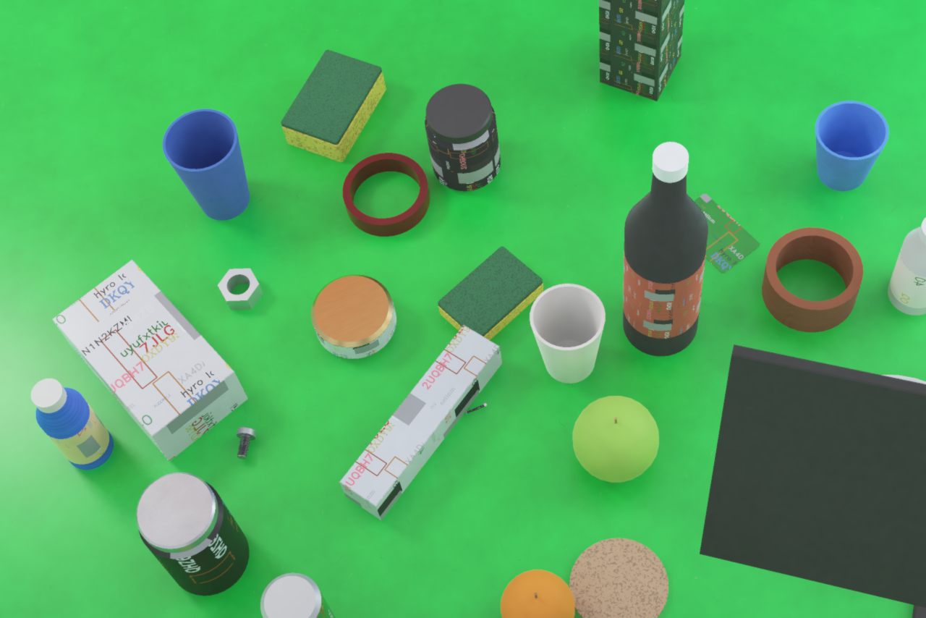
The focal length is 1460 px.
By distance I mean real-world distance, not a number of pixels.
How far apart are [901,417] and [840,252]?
0.578m

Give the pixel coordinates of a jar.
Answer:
(192,533)

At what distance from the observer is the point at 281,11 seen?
5.708ft

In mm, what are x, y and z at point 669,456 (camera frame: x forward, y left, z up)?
(1427, -202, -144)

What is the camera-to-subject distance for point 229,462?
1.466m

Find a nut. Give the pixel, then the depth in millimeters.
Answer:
(238,279), 1555 millimeters

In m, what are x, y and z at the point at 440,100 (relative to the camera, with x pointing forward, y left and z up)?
(1.527, 0.023, 0.218)

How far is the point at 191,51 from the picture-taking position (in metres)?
1.723

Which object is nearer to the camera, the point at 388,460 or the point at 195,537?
the point at 195,537

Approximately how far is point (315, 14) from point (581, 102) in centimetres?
34.3

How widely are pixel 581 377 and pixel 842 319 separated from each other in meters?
0.270

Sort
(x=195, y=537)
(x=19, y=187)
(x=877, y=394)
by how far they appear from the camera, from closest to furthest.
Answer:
(x=877, y=394), (x=195, y=537), (x=19, y=187)

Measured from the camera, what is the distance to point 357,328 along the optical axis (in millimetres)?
1486

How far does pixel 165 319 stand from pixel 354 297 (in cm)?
19.2

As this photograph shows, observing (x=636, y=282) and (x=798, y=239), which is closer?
(x=636, y=282)

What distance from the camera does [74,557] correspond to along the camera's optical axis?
143.2 centimetres

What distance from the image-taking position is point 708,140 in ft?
5.245

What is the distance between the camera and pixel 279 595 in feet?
4.116

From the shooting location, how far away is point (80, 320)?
1485mm
